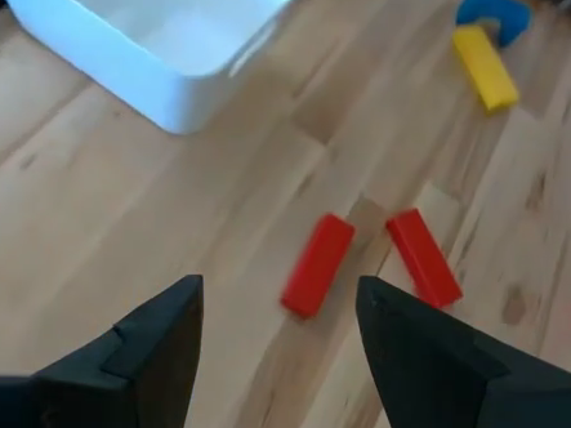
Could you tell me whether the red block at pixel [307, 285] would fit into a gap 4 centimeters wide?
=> Yes
